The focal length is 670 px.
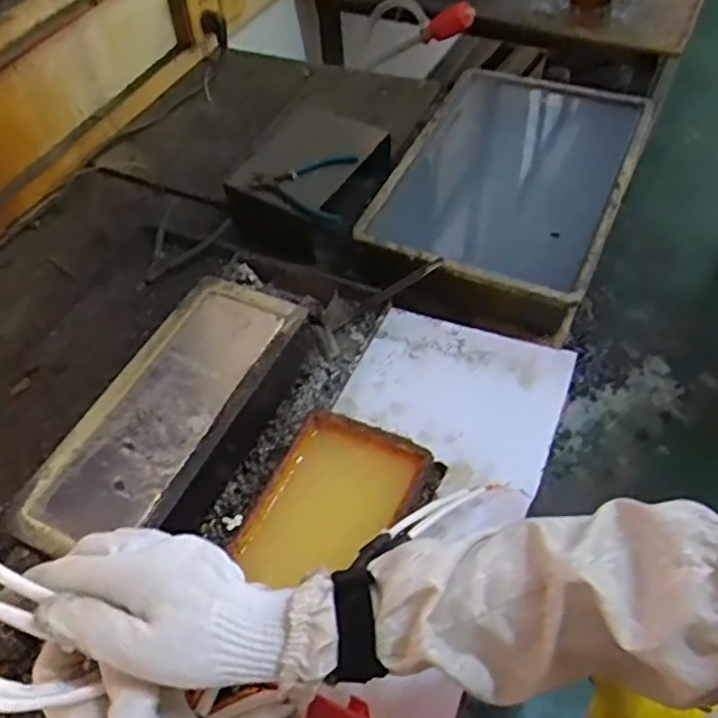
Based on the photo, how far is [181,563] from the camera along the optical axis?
1.218 feet

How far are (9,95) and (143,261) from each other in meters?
0.328

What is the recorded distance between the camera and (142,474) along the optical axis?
0.632 metres

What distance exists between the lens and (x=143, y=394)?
27.11 inches

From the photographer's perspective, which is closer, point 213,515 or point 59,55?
point 213,515

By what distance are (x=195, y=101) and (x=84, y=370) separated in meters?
0.664

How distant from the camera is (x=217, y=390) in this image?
69.0 cm

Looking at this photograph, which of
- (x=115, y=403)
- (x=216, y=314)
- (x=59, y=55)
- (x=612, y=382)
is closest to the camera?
(x=115, y=403)

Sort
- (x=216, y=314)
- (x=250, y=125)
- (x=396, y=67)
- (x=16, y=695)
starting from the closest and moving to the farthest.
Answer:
(x=16, y=695) → (x=216, y=314) → (x=250, y=125) → (x=396, y=67)

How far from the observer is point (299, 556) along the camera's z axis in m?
0.717

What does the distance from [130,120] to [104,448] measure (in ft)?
2.536

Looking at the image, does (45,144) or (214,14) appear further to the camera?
(214,14)

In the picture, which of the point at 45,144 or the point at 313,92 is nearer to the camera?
the point at 45,144

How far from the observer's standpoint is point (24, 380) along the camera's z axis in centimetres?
82.1

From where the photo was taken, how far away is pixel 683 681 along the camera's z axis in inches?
12.78

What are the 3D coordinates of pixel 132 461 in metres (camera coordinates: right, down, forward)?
(-0.216, 0.098, 0.641)

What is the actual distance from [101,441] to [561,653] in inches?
18.38

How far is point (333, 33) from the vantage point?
164.7 centimetres

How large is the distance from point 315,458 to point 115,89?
2.672ft

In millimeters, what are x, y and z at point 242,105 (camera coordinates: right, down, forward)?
(-213, -464, 1231)

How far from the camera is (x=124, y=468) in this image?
63.7cm

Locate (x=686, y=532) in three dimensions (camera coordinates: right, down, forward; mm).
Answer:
(168, 89, 344)

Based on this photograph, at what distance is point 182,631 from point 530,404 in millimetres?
535
